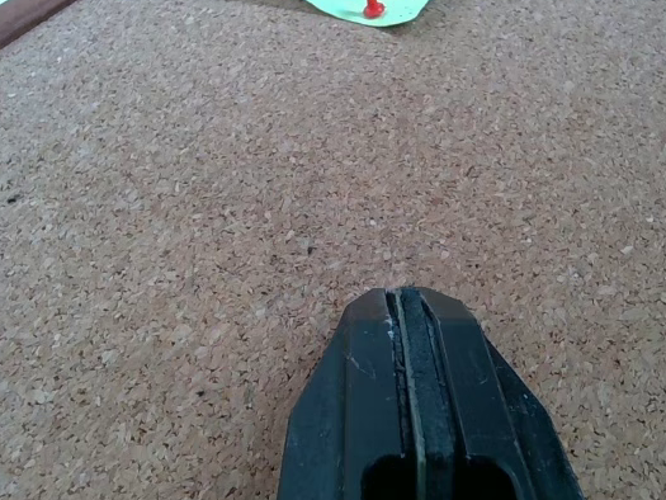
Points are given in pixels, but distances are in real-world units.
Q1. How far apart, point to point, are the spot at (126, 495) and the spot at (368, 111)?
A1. 4.4 inches

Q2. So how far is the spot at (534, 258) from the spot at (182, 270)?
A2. 3.2 inches

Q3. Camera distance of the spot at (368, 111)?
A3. 5.7 inches

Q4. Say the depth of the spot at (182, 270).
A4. 4.5 inches

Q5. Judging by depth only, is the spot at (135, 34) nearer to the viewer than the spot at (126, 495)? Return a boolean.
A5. false

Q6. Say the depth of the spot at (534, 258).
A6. 4.5 inches

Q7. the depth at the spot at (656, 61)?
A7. 6.1 inches

